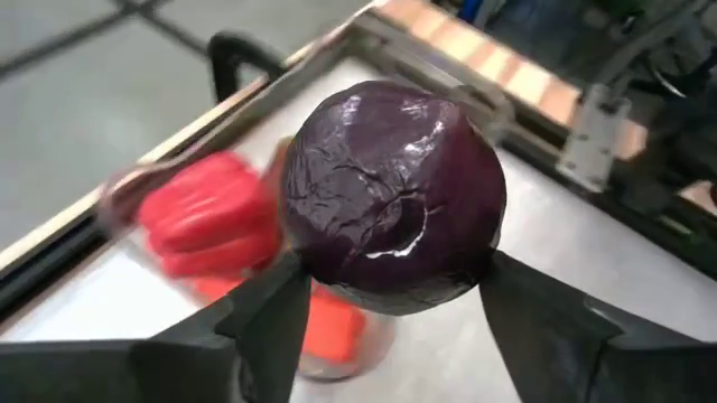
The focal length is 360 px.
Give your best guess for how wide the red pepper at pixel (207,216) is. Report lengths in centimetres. Close to 7.2 cm.
